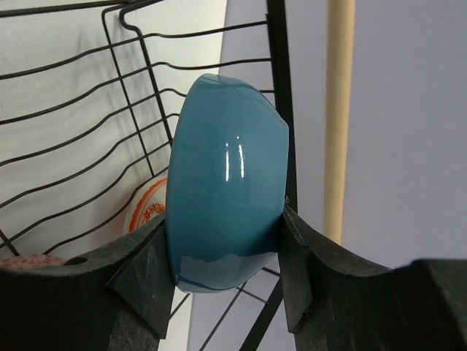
1. how long the blue bowl @ (228, 175) is?
0.094 meters.
2. Let's figure out how wide the blue bowl @ (228, 175) is.
0.048 meters.
